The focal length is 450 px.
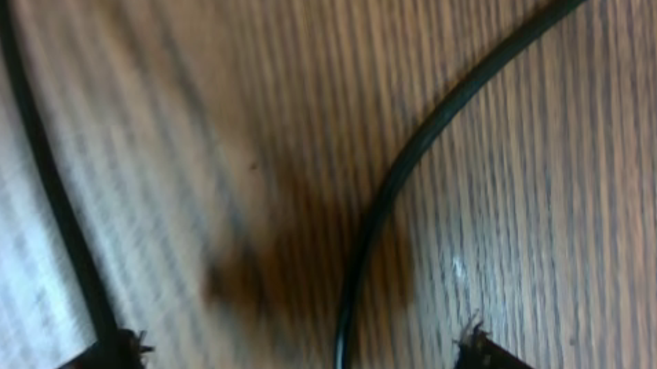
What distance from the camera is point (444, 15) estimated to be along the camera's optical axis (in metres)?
0.11

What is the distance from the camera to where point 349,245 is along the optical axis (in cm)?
11.4

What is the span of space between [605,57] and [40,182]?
143mm

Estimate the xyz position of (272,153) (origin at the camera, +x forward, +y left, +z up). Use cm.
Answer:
(11.0, 1.4, 0.8)

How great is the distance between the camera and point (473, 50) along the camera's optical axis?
0.11m

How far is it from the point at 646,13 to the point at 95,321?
0.518ft

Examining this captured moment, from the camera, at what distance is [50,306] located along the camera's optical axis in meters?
0.11

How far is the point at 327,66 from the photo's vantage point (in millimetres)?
109

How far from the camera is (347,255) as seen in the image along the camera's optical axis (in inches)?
4.52

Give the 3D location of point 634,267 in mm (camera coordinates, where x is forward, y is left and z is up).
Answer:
(120, -80, -22)

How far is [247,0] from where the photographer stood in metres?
0.11

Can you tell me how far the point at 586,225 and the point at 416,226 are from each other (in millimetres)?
44

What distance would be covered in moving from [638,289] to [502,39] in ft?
0.25

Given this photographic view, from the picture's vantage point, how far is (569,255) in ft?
0.39

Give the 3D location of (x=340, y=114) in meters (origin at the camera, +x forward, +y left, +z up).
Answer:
(0.110, -0.003, 0.017)

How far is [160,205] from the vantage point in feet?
0.36

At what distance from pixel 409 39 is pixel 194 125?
0.184 feet

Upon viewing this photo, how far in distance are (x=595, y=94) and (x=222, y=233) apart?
99 millimetres
